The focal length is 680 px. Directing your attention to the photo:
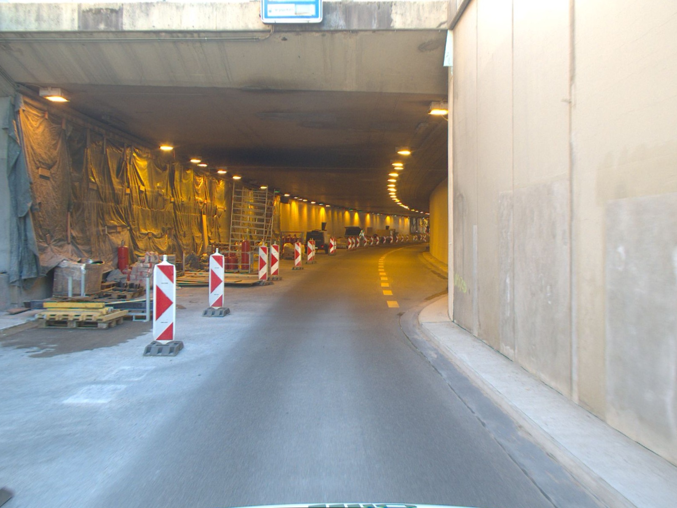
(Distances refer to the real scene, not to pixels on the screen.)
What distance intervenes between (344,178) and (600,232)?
106ft

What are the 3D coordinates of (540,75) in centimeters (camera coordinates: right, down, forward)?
(213, -179, 722)

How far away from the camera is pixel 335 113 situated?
17.0 metres

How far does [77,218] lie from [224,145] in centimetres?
740

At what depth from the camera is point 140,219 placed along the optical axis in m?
22.8

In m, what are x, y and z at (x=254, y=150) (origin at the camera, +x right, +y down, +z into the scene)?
(-3.18, -3.72, 25.72)

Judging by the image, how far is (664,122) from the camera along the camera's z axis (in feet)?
15.4

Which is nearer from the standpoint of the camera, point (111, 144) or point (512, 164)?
point (512, 164)

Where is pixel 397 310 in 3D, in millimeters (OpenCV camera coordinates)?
(1316, 1189, 15124)

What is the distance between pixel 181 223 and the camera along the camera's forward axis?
92.2ft

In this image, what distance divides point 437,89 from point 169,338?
787 centimetres

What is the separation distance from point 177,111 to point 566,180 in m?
12.5

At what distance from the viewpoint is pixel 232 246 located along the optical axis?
3329cm

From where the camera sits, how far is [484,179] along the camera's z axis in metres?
10.0

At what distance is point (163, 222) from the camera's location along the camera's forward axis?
25.8 metres

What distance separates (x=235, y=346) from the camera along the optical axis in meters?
9.96

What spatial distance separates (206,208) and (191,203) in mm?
2542

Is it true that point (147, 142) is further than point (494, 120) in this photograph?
Yes

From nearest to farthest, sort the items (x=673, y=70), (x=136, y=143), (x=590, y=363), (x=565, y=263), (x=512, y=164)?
(x=673, y=70) < (x=590, y=363) < (x=565, y=263) < (x=512, y=164) < (x=136, y=143)

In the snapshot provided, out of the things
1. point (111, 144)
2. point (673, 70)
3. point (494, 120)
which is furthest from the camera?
point (111, 144)

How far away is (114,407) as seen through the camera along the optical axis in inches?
250

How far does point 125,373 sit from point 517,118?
5.48m

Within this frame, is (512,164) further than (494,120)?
No
